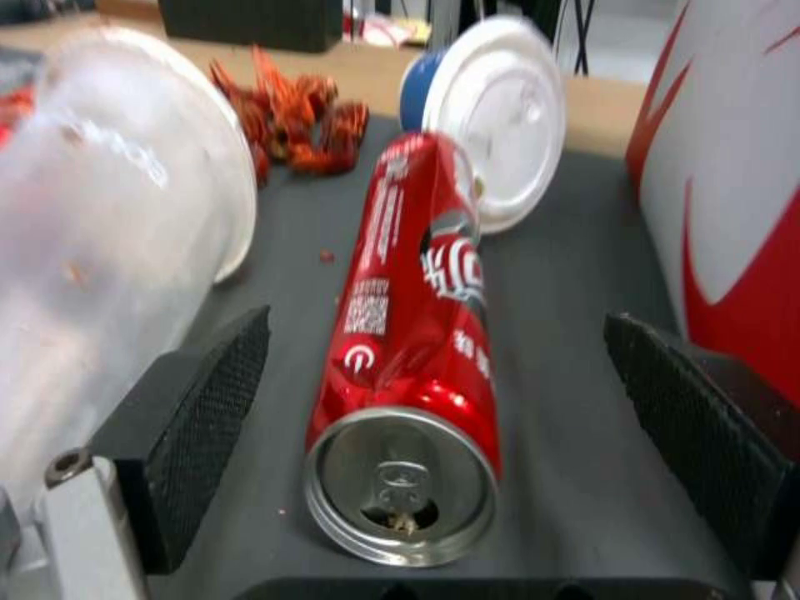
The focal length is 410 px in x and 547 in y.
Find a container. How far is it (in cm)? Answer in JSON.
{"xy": [404, 447], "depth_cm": 10.7}
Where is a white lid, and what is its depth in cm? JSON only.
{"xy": [496, 97], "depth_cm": 21.9}
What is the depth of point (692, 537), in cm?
13.6
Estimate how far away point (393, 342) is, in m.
0.12
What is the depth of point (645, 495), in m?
0.15
